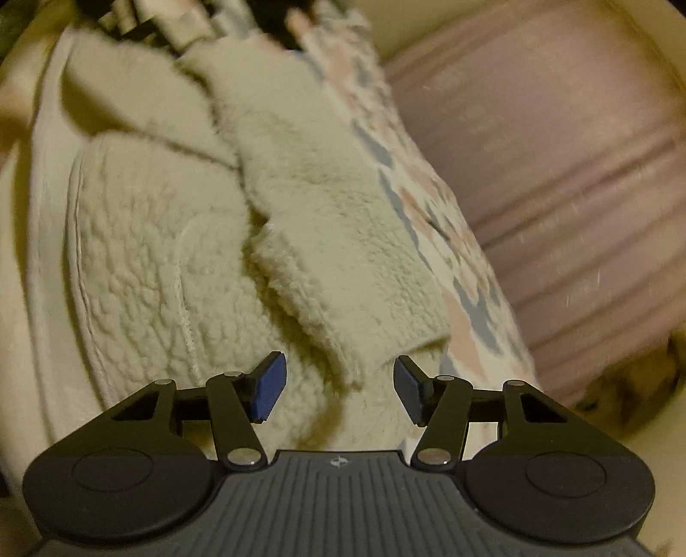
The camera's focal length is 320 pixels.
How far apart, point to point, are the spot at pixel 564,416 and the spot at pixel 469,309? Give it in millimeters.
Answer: 622 millimeters.
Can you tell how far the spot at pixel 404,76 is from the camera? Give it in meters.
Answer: 1.820 meters.
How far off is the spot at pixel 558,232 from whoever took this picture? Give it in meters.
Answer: 1.535 meters.
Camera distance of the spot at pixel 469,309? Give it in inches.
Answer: 25.5 inches.
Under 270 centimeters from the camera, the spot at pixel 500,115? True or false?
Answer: True.
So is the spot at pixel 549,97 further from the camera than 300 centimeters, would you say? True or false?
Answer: False.
